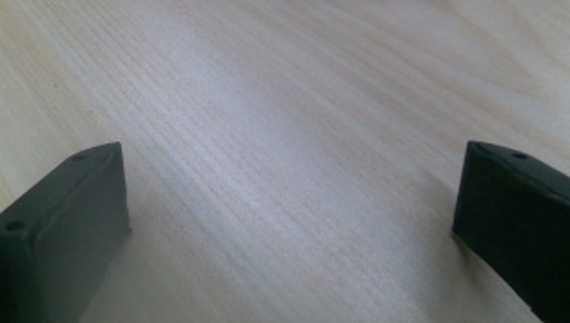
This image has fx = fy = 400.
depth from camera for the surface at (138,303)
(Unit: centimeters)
The surface at (138,303) sits about 9.2cm away.

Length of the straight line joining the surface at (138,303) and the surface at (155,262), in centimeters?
That's roughly 1.0cm.

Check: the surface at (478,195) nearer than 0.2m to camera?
Yes.

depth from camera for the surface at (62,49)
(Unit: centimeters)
It's roughly 12.2cm from the lens.

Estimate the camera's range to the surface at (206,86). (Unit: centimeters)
Somewhere near 11.9cm.

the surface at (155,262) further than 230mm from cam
No.

